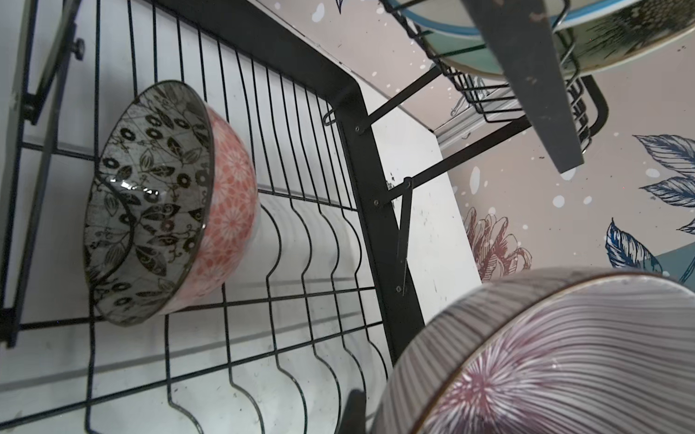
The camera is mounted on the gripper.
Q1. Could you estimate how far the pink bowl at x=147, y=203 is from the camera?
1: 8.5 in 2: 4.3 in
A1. 1

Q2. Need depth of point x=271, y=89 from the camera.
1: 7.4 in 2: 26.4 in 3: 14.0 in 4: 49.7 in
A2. 3

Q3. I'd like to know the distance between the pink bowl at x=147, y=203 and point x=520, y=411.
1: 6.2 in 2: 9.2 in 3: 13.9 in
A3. 2

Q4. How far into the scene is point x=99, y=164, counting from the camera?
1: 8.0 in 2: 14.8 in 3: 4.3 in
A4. 1

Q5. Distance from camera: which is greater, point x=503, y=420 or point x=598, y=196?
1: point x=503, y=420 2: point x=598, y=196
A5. 2

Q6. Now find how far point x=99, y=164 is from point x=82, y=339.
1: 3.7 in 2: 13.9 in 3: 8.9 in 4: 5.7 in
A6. 1

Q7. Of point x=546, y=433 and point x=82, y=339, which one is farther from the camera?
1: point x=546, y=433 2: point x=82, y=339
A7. 2

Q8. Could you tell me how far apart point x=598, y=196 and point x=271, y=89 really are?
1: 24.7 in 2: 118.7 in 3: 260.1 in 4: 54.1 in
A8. 1

